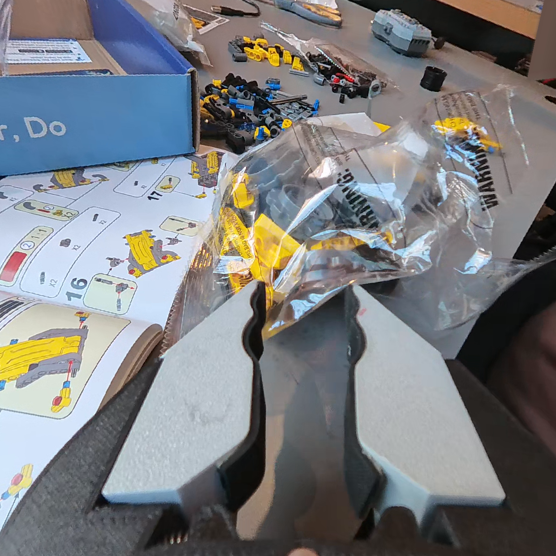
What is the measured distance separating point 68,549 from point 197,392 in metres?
0.035

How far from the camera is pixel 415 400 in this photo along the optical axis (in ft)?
0.250

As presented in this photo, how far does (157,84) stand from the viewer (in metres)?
0.254

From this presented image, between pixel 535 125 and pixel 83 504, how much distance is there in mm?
634

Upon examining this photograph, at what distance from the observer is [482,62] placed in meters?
0.679

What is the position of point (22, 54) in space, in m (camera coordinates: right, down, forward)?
(-0.221, -0.190, 0.365)

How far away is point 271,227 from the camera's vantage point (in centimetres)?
17.0

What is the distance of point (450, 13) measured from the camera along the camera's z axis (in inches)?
28.63

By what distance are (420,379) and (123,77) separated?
0.809 feet

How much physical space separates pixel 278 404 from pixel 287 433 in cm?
1.4

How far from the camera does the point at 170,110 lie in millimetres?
268

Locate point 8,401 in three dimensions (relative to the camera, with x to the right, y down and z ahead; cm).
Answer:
(-9.1, 4.4, 12.7)

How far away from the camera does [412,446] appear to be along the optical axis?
0.066 m

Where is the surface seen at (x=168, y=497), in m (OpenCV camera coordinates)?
(-0.019, 0.039, 0.060)

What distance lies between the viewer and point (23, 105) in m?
0.225

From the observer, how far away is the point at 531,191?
35.7 cm
